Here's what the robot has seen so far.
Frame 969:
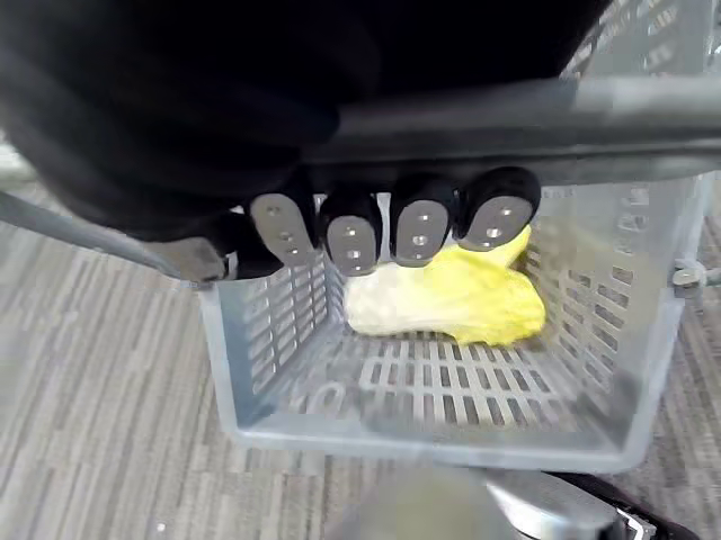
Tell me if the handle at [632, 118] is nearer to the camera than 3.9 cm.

nope

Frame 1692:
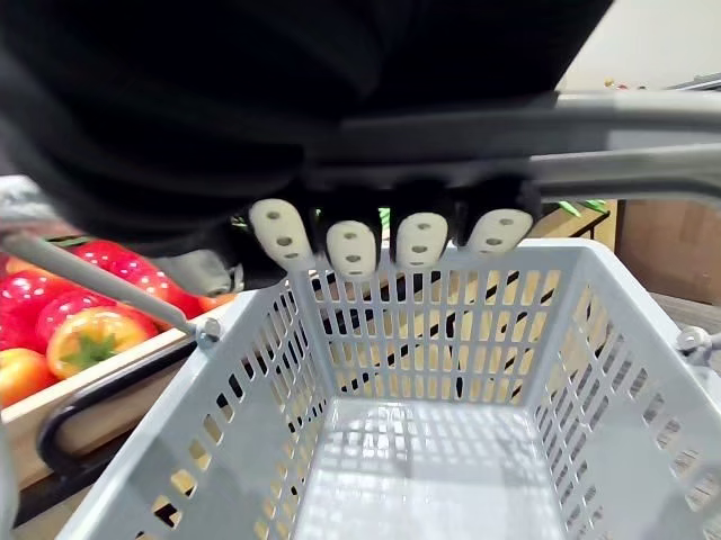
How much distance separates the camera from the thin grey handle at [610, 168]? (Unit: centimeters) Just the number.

7.2

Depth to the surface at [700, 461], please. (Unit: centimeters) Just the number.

13.6

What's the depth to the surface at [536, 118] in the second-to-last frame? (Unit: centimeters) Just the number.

6.1

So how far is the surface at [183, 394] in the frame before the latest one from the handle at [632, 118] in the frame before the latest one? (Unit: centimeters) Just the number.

79.4

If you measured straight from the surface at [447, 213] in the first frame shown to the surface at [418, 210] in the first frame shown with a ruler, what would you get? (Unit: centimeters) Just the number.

0.7

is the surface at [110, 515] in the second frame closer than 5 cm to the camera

nope

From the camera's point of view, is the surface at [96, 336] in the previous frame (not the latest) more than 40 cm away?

yep

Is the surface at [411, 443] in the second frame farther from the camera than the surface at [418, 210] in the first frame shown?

yep

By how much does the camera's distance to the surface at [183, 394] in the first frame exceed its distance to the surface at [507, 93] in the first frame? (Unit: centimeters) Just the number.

63.9

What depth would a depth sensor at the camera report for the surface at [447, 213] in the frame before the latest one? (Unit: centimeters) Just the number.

7.9

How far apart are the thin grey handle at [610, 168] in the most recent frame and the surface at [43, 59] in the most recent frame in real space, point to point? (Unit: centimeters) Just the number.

9.6

